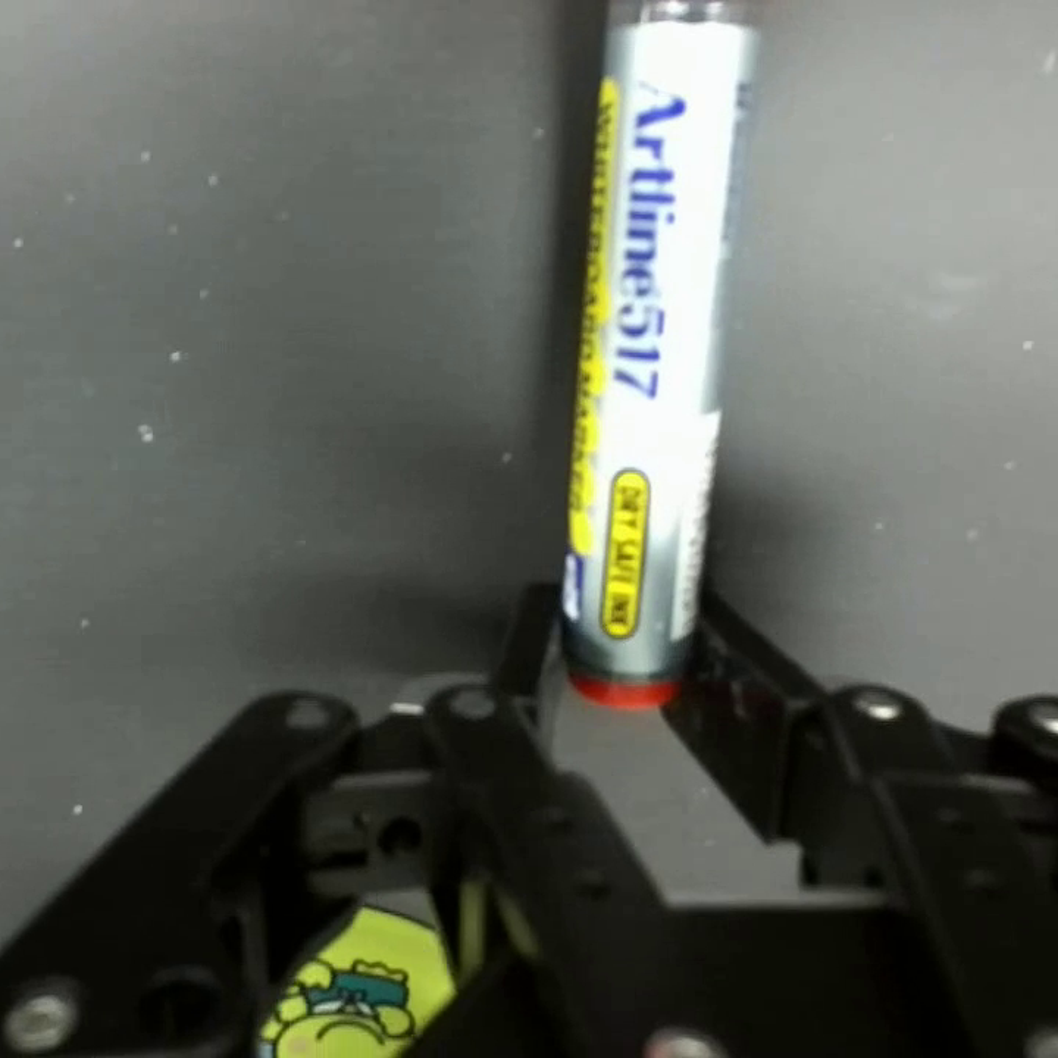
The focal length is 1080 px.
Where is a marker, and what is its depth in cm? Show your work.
Position in the image: (654, 322)
Edge pixels: (580, 345), (722, 359)
Apparent size = √((722 − 580)² + (359 − 345)²) = 143 px
True size ≈ 1.8 cm
Depth = focal length × true size ÷ apparent size = 1080 × 1.8 ÷ 143 = 13.6 cm
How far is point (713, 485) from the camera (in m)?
0.17
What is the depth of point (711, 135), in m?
0.13
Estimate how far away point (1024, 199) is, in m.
0.15
